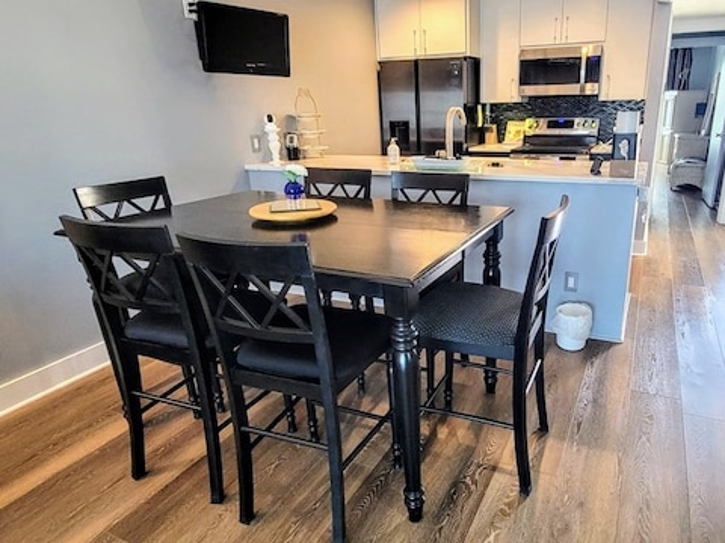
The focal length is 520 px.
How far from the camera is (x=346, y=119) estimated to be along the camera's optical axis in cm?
445

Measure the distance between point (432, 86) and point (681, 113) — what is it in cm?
633

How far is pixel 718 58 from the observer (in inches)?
292

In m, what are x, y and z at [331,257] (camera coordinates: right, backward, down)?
(-0.10, -1.60, -0.04)

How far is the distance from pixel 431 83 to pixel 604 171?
230 centimetres

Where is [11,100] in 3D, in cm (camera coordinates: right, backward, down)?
(-156, -231, -76)

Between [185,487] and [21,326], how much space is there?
1.24m

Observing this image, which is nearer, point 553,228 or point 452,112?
point 553,228

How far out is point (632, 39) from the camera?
4238 mm

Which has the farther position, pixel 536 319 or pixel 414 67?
pixel 414 67

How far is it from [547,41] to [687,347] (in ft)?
9.80

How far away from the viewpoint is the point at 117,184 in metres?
2.34

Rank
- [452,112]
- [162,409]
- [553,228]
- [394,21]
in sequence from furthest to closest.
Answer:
[394,21] > [452,112] > [162,409] > [553,228]

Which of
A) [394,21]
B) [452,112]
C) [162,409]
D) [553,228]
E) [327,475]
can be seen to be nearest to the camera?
[553,228]

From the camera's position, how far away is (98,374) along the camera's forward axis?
277 cm

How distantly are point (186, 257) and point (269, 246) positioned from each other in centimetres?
29

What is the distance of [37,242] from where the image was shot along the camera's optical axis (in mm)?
2469

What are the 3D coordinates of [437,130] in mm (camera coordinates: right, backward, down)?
(674, -4691, -1273)

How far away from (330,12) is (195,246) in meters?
3.38

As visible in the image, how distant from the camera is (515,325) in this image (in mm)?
1744

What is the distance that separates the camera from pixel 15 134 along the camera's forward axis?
7.66 ft

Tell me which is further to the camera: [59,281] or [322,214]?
[59,281]

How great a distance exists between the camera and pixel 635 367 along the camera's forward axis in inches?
103
